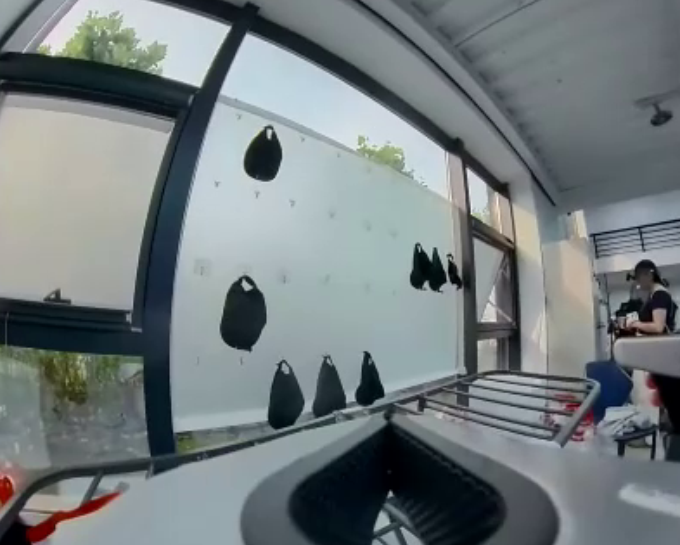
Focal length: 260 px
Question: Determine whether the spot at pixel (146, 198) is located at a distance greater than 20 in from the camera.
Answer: Yes

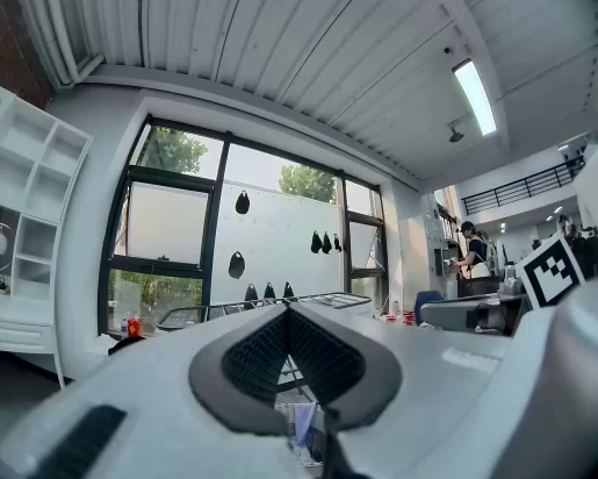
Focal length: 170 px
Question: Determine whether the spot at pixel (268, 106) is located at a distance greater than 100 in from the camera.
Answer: No

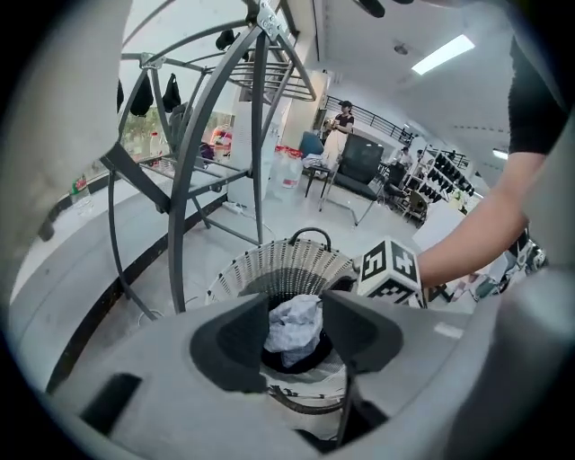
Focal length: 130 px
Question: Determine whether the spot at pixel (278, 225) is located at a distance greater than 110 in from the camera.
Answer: No

